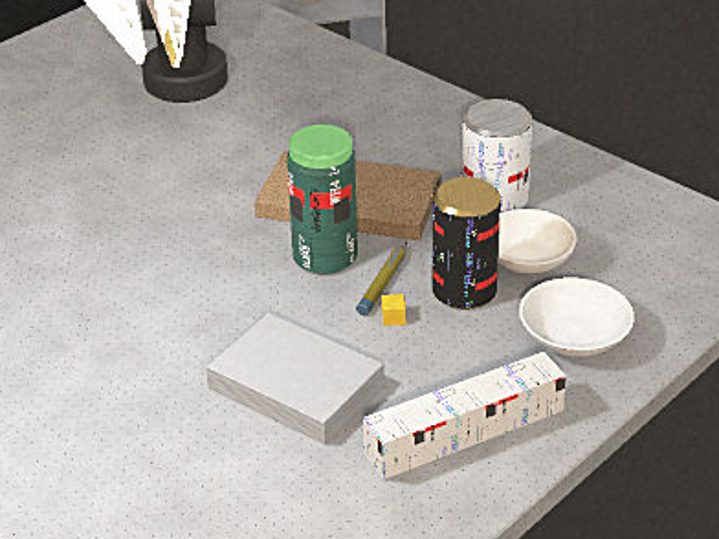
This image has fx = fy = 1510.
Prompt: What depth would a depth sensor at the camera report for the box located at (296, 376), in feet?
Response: 4.6 ft.

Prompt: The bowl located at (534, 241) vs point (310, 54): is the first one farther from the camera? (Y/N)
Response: N.

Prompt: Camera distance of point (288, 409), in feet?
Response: 4.5 ft.

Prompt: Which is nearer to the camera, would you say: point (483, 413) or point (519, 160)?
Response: Point (483, 413).

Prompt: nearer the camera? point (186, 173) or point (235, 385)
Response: Point (235, 385).

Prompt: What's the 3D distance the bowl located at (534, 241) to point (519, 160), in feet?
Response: 0.3 ft.

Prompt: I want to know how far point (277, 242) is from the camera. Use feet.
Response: 5.3 ft.

